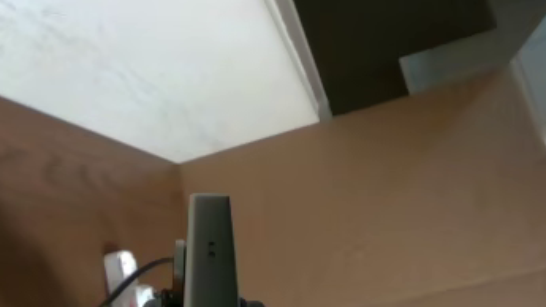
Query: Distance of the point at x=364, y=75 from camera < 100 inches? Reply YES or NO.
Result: YES.
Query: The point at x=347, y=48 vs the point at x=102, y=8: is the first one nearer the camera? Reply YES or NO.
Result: NO.
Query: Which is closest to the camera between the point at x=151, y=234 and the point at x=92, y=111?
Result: The point at x=92, y=111.
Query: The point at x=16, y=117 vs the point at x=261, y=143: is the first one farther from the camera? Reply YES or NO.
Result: NO.
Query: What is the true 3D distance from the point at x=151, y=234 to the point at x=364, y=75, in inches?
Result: 23.1 inches.
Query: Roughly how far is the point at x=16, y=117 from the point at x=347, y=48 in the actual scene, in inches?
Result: 25.7 inches.
